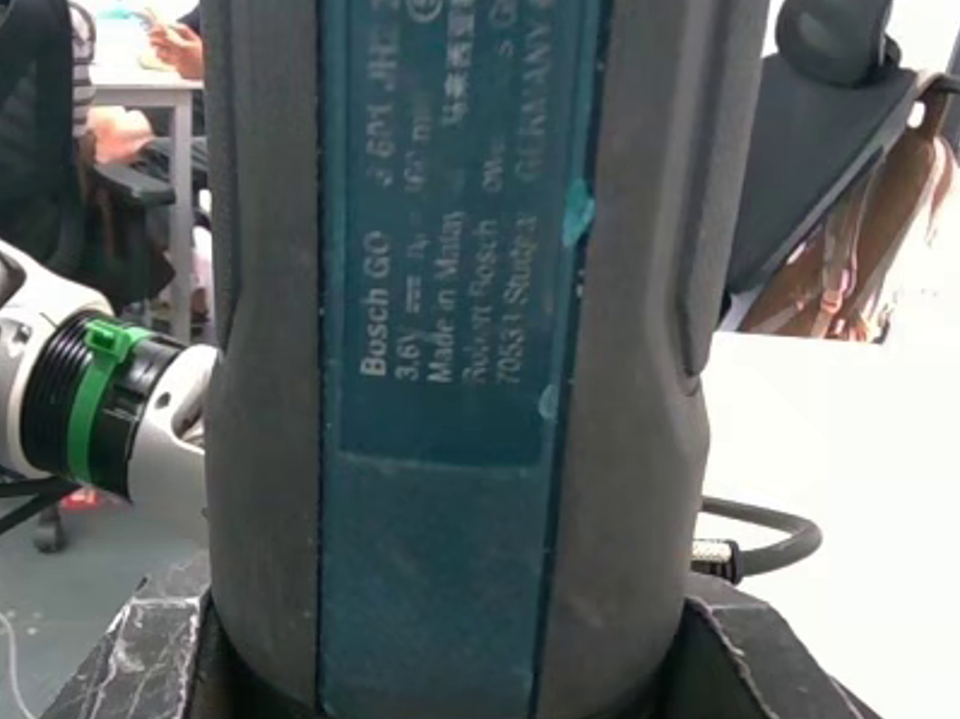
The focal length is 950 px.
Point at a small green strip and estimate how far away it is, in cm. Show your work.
Pixel: (111, 342)
Endpoints: (67, 461), (121, 325)
Size in pixels = √((121 − 67)² + (461 − 325)²) = 146 px
Real size ≈ 4.4 cm
Distance = focal length × real size / size in pixels = 950 × 4.4 / 146 = 28.6 cm
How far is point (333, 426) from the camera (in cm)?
6.1
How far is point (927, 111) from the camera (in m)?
1.116
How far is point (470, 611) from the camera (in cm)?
6.4
